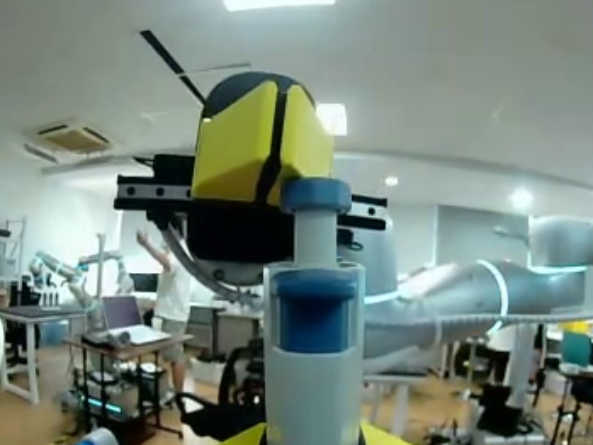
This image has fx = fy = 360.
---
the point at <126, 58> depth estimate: 2.2 m.
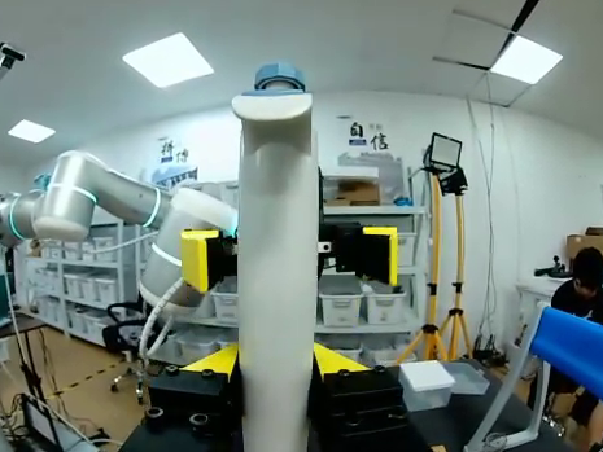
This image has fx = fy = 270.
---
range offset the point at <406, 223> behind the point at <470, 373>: 1.7 m.
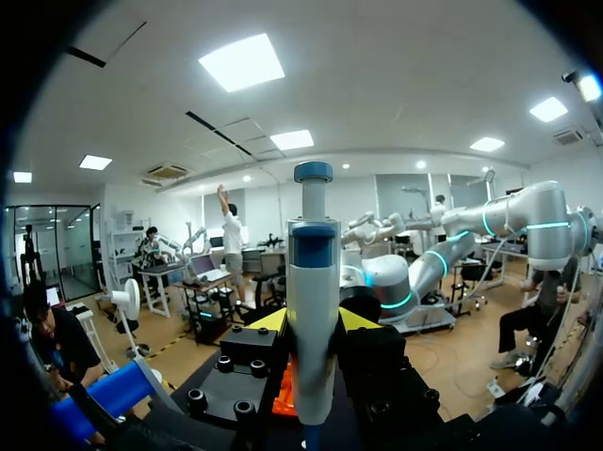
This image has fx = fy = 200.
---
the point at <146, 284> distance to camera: 2.5 m.
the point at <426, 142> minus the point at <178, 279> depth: -1.4 m.
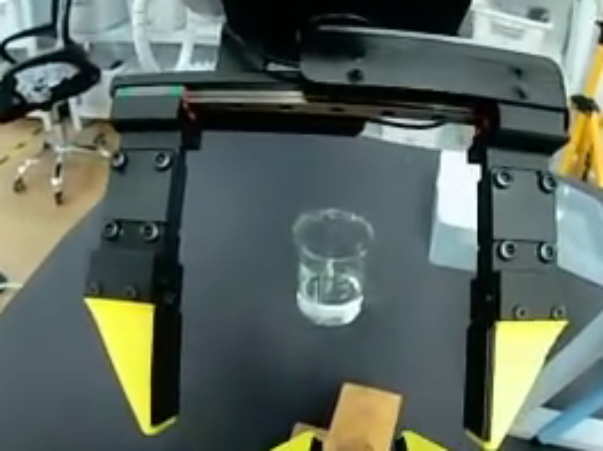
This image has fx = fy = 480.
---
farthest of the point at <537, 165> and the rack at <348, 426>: The rack at <348, 426>.
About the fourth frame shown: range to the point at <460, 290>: 0.4 m.
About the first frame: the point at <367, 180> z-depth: 4.6 m.
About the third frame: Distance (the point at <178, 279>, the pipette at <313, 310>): 5.6 m.
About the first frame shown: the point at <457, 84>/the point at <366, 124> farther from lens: The point at <366, 124>.
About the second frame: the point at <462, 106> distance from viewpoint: 2.3 m.
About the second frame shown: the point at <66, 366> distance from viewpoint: 1.5 m.
